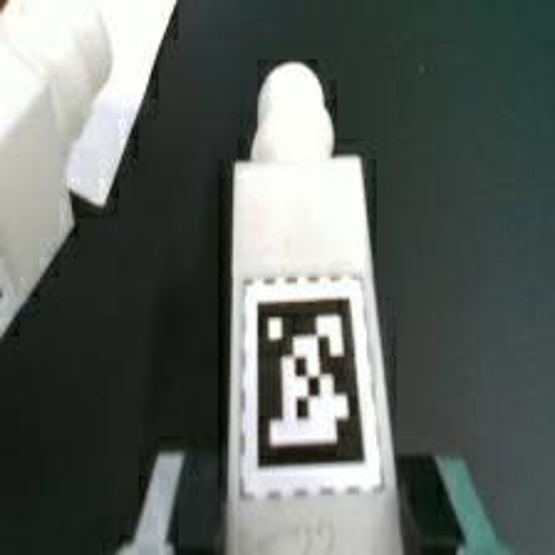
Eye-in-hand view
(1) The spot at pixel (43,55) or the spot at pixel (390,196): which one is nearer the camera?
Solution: Between the spot at pixel (43,55) and the spot at pixel (390,196), the one more in the foreground is the spot at pixel (43,55).
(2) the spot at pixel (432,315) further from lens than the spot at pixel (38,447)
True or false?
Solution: true
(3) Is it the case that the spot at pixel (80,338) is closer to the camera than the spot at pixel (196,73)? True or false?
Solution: true
